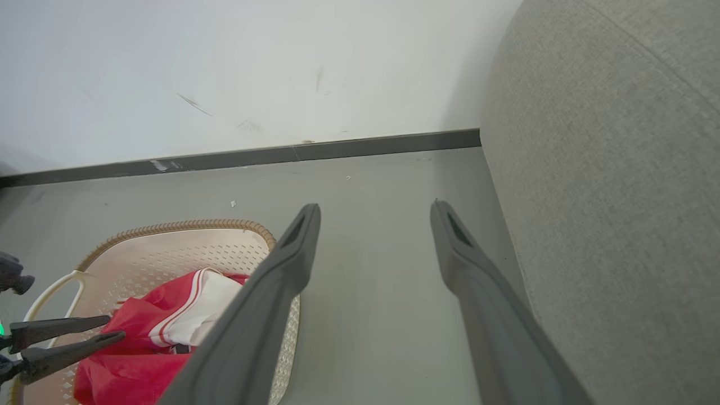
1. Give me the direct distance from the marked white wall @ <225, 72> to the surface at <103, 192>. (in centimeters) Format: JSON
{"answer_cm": 51.0}
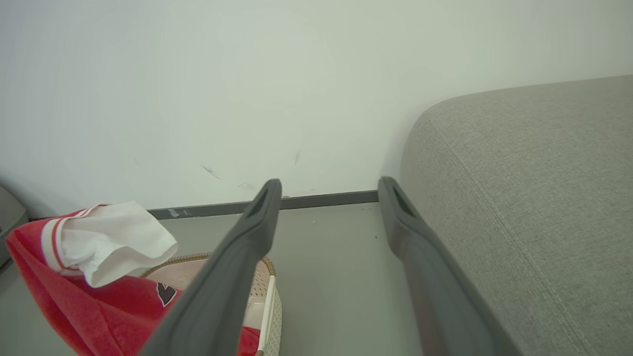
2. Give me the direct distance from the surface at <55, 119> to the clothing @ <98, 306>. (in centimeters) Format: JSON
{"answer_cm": 66.0}
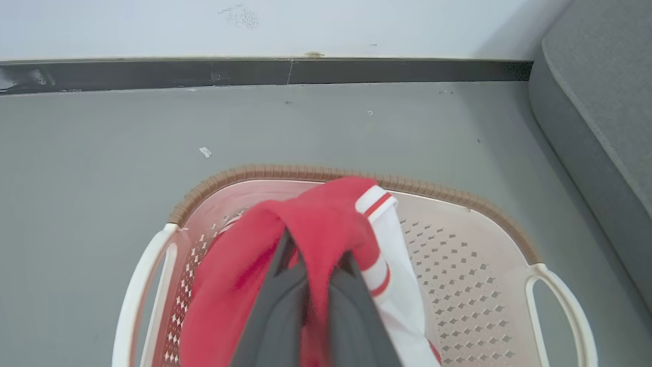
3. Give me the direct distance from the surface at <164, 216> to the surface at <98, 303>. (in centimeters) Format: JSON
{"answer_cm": 10.3}
